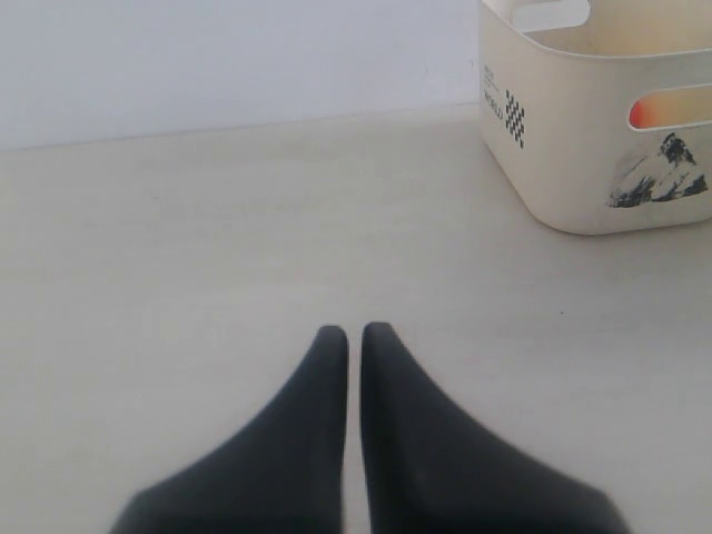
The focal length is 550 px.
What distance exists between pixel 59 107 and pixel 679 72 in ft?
2.077

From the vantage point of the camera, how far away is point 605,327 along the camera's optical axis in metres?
0.355

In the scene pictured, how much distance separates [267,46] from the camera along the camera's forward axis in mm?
623

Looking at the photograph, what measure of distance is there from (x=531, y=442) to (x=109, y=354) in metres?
0.282

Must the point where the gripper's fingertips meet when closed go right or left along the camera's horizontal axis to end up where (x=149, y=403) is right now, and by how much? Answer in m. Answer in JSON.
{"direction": "left", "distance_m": 0.130}

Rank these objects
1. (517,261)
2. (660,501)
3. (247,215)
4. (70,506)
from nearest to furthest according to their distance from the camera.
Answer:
(660,501) → (70,506) → (517,261) → (247,215)

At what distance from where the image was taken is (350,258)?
0.444 meters

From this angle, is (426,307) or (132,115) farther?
(132,115)

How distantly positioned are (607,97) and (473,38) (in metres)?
0.304

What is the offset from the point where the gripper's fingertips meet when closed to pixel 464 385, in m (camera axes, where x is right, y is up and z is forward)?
(0.065, -0.054, 0.210)

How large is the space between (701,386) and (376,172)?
1.103 ft

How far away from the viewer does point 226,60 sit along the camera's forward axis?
24.77 inches

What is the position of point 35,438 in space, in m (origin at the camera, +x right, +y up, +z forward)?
(-0.192, -0.119, 0.334)

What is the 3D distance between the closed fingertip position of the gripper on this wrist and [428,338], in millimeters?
250

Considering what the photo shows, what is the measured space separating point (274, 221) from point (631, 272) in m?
0.294

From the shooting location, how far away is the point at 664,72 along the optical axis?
1.125 ft

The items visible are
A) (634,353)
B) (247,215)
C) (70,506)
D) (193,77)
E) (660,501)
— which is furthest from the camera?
(193,77)

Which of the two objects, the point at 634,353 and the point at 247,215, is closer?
the point at 634,353

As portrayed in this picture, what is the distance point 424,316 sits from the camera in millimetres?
380

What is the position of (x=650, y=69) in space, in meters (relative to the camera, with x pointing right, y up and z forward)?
(0.182, 0.106, 0.340)

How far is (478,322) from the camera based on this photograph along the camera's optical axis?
1.215 ft

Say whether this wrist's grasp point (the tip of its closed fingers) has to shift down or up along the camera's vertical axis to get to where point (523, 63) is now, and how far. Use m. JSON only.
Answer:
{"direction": "up", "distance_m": 0.162}

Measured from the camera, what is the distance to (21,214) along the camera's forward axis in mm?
556

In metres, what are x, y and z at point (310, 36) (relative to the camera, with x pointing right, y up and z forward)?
(-0.048, 0.232, 0.618)

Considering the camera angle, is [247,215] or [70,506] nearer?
[70,506]

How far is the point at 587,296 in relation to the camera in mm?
380

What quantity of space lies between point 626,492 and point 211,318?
0.920ft
